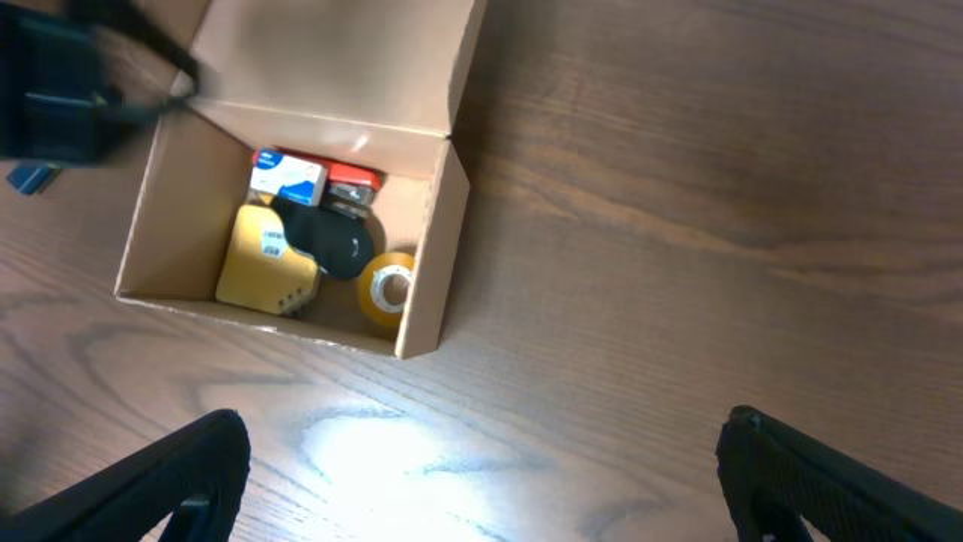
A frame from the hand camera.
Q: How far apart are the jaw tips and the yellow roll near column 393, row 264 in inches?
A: 11.1
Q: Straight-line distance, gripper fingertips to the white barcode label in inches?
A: 13.2
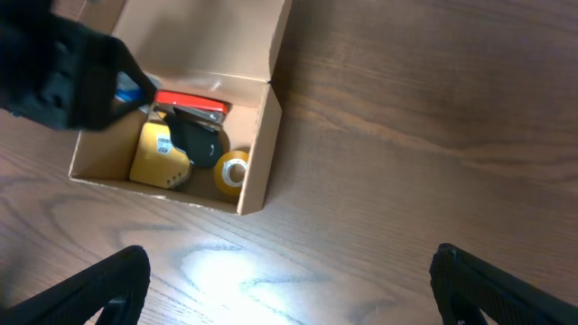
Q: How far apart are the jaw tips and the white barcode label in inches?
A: 13.2
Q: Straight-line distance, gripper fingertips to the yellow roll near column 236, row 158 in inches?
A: 11.1
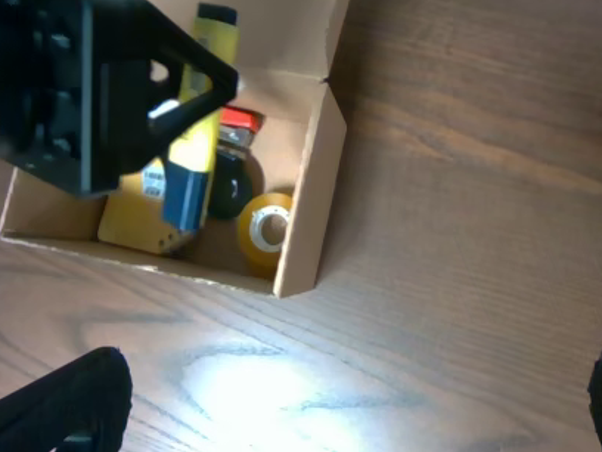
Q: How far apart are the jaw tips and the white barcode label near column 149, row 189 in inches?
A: 13.2
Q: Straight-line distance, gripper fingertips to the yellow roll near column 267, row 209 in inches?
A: 11.1
